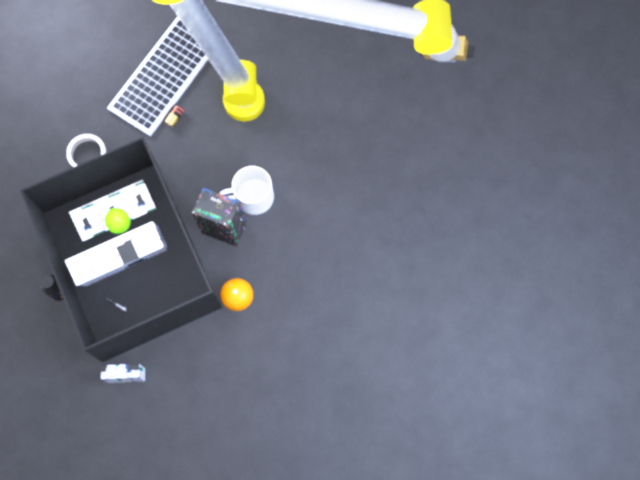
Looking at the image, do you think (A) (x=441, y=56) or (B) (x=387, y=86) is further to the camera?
(B) (x=387, y=86)

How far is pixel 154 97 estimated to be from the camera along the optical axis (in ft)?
7.981

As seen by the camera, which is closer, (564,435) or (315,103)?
(564,435)

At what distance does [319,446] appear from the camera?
2.211 meters

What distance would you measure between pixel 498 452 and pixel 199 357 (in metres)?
0.710

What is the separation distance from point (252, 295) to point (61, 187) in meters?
0.509

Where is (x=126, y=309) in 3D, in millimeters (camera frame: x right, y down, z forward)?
(-451, 162, 2298)

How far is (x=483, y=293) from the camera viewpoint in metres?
2.298

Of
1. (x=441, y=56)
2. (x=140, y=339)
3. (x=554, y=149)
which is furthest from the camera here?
(x=554, y=149)

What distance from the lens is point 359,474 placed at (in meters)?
2.193

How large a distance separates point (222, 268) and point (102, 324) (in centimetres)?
30.7

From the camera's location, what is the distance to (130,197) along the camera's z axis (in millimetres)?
2295

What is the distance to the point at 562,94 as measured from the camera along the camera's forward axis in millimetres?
2429

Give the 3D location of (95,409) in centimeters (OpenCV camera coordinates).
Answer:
(-51.1, 38.6, 224.4)

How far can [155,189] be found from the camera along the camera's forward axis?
238.1 centimetres

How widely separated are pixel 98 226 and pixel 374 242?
0.646 metres

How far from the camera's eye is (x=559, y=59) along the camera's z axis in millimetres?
2454
